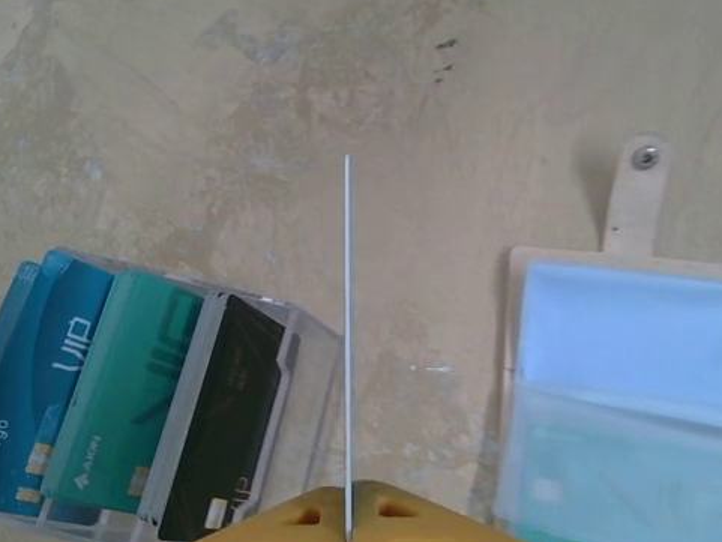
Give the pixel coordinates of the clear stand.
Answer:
(311, 389)

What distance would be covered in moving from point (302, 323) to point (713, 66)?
0.249m

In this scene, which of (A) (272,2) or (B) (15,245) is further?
(A) (272,2)

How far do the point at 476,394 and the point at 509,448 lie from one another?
29mm

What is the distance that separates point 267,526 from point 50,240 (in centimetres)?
28.2

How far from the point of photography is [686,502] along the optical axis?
228 mm

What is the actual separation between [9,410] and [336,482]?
0.131 meters

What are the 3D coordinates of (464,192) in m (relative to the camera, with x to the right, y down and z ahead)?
(0.051, -0.039, 0.295)

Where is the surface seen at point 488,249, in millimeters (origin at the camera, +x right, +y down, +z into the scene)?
(61, -10, 282)

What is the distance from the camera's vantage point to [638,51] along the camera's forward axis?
0.317m

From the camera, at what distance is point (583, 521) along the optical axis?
0.728 feet

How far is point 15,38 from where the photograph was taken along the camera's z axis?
0.366 metres

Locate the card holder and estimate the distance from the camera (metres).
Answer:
[640, 331], 0.257 metres

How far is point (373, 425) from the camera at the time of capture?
25.5 centimetres

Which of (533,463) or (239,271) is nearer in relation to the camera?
(533,463)

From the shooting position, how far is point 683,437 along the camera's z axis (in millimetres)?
238

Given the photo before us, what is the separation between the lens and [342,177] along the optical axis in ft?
0.991

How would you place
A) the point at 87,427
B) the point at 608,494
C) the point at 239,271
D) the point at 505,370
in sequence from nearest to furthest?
the point at 87,427 → the point at 608,494 → the point at 505,370 → the point at 239,271

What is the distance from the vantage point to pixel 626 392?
24.7cm
